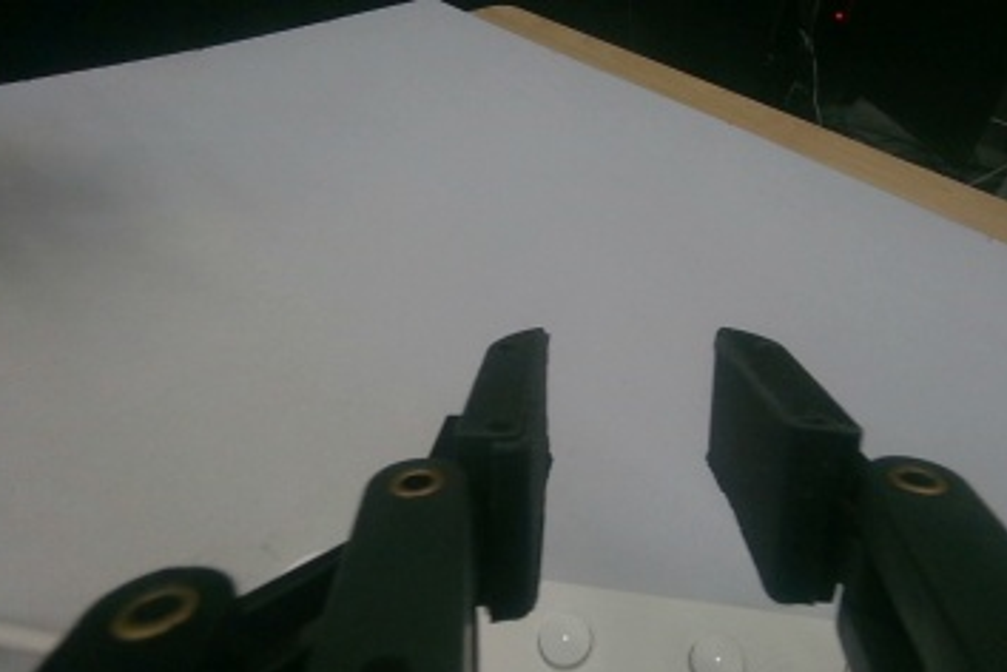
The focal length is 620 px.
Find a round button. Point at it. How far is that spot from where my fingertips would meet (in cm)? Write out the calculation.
Where the fingertips would meet: at (613, 389), depth ≈ 11.2 cm
Round button: at (564, 636), depth ≈ 17.2 cm
Forward = object depth − fingertip depth = 17.2 − 11.2 = 6.0 cm
Right of the fingertips ≈ -0.9 cm
Down from the fingertips ≈ 7.3 cm
Total distance = √(forward² + right² + down²) = √(6.0² + (-0.9)² + 7.3²) = 9.5 cm
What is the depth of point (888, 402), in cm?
28.0
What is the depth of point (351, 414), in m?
0.262
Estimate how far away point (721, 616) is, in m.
0.180
